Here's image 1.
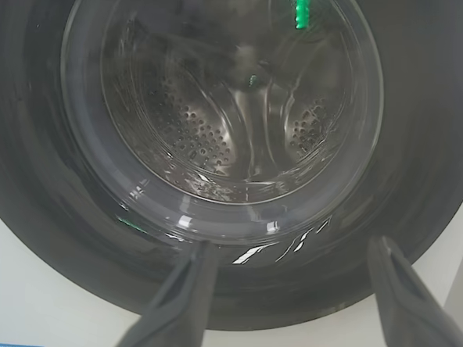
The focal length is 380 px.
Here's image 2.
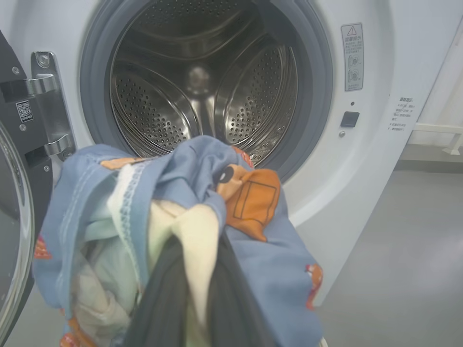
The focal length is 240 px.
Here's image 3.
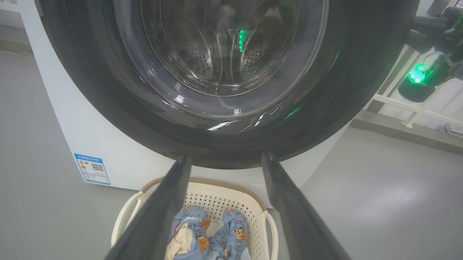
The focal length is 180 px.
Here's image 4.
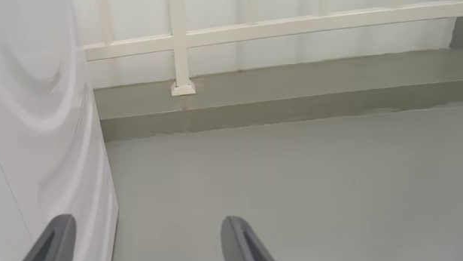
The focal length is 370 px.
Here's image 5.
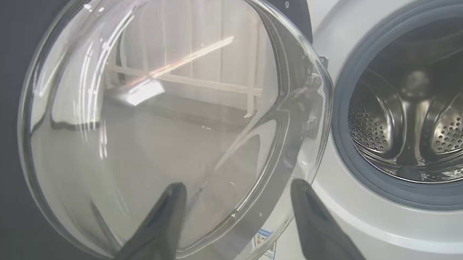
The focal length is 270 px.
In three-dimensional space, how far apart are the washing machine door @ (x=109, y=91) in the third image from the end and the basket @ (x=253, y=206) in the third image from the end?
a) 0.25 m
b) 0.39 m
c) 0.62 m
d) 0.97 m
b)
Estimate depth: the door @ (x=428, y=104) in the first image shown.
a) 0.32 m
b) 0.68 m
a)
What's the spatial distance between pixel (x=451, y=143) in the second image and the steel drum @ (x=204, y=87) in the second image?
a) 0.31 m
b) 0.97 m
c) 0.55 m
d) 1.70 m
d)
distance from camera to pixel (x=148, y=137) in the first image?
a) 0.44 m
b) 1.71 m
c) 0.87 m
a)
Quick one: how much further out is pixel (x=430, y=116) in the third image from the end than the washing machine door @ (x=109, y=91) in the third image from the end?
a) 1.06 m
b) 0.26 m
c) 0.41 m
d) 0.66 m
a)
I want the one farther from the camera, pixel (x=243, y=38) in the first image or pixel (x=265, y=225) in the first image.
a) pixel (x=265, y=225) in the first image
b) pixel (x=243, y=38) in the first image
a)
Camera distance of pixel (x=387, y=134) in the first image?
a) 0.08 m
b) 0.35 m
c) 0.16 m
b)
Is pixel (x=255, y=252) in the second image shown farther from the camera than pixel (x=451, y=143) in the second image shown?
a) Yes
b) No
b)
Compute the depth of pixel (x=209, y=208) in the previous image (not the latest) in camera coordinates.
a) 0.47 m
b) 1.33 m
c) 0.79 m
c)
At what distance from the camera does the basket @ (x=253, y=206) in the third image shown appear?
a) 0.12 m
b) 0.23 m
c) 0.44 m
c)
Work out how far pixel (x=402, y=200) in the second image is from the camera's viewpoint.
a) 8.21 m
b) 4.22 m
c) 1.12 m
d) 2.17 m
c)
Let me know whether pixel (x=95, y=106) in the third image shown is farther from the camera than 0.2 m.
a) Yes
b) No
a)
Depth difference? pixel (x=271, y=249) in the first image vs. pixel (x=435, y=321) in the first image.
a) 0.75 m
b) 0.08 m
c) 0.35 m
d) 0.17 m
c)
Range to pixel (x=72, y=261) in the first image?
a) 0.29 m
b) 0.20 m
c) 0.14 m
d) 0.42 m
d)
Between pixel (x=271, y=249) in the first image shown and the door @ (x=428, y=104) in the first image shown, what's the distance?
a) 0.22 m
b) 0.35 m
a)
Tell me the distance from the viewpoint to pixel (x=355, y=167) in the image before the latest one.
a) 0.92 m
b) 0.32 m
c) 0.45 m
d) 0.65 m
a)
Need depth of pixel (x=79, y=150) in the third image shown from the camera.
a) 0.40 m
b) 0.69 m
a)
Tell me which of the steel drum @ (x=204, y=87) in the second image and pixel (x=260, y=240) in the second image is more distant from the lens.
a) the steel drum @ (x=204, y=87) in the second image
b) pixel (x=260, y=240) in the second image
a)
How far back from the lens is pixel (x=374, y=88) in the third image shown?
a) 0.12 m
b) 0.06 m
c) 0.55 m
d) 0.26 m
d)
